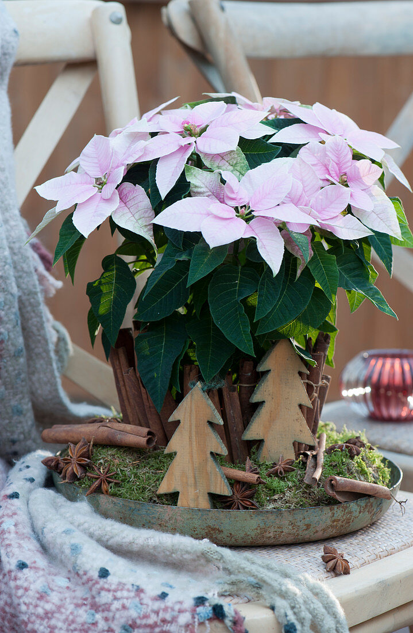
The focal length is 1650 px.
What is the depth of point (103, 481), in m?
1.629
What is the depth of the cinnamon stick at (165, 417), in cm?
166.8
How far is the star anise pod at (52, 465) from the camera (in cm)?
168.7
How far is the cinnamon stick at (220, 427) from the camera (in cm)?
164.6
